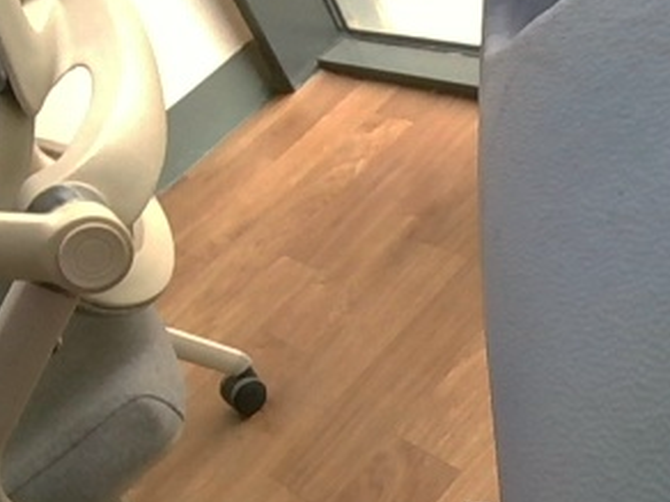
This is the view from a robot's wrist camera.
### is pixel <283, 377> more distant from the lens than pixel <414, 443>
Yes

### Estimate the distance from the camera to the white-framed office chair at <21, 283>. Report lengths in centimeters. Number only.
43.2

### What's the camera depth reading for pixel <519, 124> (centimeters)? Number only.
7.9

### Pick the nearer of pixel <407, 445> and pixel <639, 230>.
pixel <639, 230>

